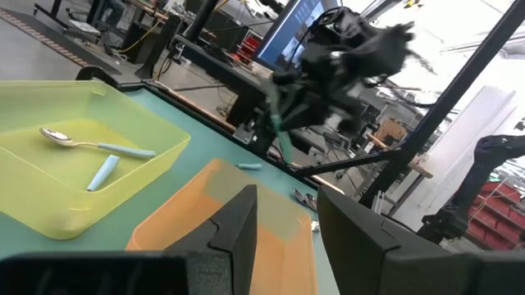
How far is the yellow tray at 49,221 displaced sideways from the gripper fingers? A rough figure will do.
That's 22 centimetres to the left.
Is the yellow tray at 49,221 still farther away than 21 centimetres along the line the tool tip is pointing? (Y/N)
N
